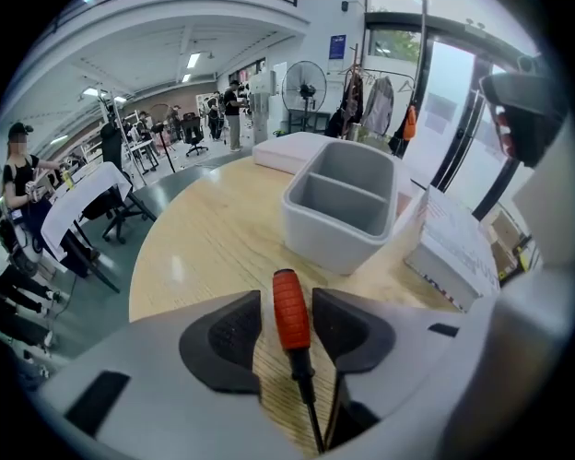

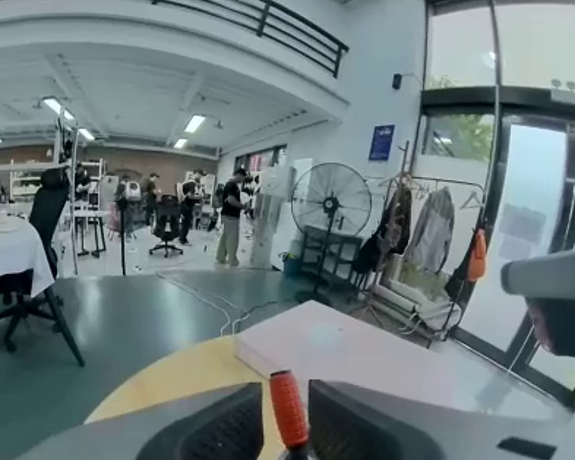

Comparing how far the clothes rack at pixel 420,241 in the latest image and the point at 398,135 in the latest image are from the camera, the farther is the point at 398,135 in the latest image.
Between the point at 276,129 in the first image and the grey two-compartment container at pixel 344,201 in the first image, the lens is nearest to the grey two-compartment container at pixel 344,201 in the first image.
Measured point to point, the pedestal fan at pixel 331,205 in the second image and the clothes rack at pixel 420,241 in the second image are 89 cm apart.
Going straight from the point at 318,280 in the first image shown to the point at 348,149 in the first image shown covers 16 cm.
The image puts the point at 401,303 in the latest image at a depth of 215 cm.
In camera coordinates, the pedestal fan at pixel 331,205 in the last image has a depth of 215 cm.
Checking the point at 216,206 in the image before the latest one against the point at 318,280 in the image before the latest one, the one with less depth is the point at 318,280 in the image before the latest one.
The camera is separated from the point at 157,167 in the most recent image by 544 cm.
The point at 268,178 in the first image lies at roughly 27 cm from the camera.
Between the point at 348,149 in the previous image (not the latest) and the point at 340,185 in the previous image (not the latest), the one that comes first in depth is the point at 340,185 in the previous image (not the latest).
